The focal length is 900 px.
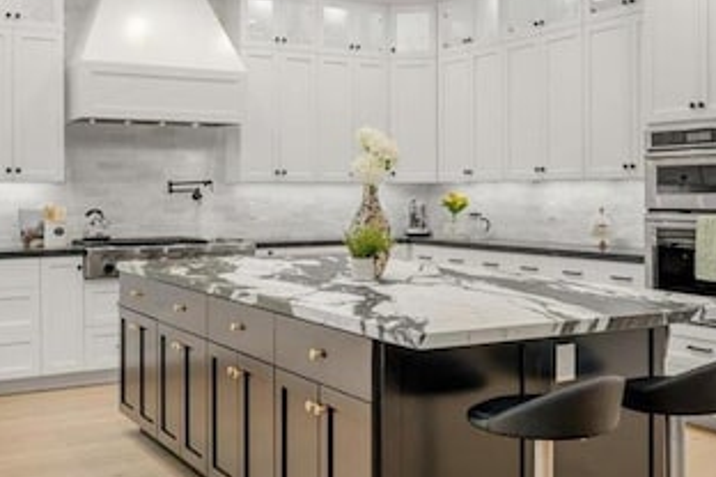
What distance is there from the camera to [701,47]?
4823mm

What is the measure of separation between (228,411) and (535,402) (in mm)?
1701

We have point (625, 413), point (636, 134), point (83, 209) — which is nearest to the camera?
point (625, 413)

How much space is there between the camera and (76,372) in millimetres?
6129

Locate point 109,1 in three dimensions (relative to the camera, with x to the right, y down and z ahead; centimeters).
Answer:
(-176, -168, 631)

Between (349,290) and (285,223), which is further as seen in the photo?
(285,223)

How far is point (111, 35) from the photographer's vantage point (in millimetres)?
6198

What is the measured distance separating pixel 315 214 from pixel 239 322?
4119mm

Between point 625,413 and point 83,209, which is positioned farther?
point 83,209

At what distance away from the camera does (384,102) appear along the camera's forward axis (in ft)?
24.9

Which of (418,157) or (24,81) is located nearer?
(24,81)

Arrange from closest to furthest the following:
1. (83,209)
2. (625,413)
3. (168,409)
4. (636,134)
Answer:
(625,413) < (168,409) < (636,134) < (83,209)

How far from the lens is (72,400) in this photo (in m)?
5.81

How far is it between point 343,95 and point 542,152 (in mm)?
1826

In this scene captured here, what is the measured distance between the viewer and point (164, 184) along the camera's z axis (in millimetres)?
7004

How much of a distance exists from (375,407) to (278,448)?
732mm

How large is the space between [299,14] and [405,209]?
200 cm

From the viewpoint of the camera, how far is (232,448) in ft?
12.2

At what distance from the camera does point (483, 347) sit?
2.89 metres

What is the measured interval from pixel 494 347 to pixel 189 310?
1690mm

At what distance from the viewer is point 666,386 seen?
2.71m

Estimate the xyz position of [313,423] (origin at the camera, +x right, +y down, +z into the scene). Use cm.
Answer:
(-15, 62, 306)

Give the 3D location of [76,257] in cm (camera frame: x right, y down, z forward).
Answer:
(-188, 13, 606)
